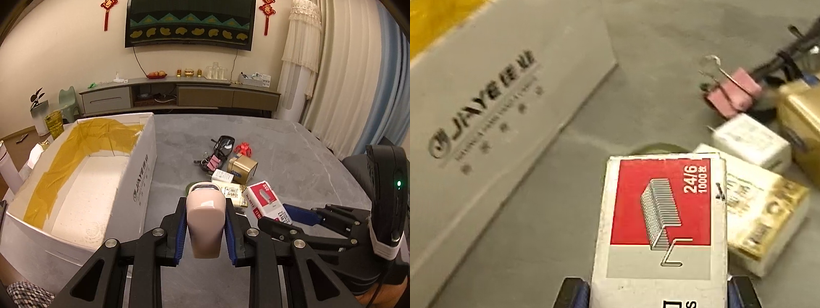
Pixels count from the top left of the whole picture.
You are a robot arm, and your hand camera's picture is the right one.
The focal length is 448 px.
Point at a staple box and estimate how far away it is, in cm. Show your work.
Location: (658, 267)
Endpoints: (593, 270), (727, 270)
Apparent size = 727 − 593 = 134 px
True size ≈ 3.7 cm
Distance from the camera = focal length × true size ÷ apparent size = 448 × 3.7 ÷ 134 = 12.4 cm
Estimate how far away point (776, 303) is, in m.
0.22
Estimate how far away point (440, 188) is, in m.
0.26
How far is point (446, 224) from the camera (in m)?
0.26
